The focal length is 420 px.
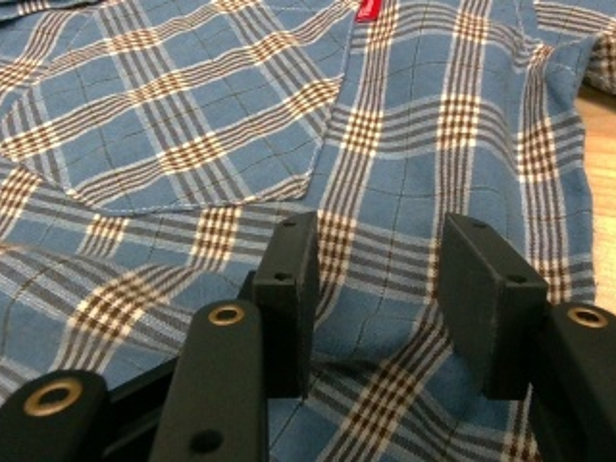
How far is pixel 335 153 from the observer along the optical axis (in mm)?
141

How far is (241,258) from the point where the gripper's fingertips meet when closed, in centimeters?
3.5

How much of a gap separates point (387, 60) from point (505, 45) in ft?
0.14

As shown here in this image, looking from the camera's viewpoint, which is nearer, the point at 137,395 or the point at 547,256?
the point at 137,395

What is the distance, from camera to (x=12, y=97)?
17.3 centimetres

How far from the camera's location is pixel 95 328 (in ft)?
0.32

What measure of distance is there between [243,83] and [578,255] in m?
0.13

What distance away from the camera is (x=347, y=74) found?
0.518ft

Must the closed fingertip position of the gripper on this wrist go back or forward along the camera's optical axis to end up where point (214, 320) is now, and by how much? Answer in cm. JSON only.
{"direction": "back", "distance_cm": 4.2}

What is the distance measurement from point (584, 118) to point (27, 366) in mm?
183

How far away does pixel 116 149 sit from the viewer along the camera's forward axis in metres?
0.15

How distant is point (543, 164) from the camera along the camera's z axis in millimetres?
124

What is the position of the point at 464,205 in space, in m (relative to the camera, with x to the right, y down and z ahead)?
(0.040, -0.007, 0.105)

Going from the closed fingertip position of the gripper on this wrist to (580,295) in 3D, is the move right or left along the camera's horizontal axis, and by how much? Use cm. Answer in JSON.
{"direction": "right", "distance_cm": 4.7}

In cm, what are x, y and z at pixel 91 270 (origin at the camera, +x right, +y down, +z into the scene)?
(-6.4, 1.2, 12.8)

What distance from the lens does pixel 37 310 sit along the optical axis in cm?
10.4

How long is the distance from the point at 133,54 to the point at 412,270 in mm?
146

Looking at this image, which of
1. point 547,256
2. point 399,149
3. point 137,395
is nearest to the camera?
point 137,395

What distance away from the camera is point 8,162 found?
0.16 m

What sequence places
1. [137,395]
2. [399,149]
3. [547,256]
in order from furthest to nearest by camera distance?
[399,149] → [547,256] → [137,395]

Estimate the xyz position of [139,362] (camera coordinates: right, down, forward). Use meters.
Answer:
(-0.037, 0.029, 0.096)

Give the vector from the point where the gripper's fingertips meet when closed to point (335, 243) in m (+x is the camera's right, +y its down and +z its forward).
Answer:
(-0.009, -0.003, 0.006)

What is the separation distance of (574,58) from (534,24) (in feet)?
0.10

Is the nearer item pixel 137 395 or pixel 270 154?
pixel 137 395

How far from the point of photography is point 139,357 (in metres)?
0.10

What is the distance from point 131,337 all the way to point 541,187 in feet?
0.37
